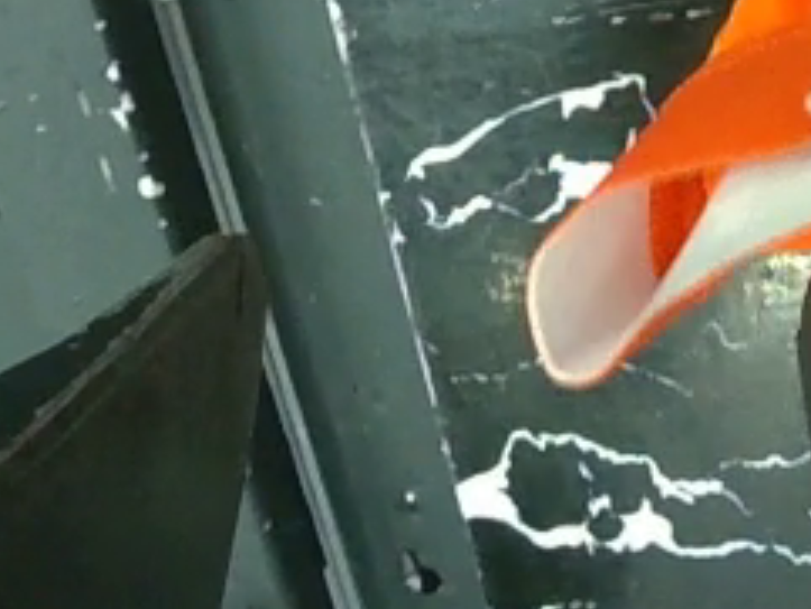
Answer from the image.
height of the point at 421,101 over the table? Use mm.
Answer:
0 millimetres
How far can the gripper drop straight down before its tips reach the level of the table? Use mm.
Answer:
54 millimetres
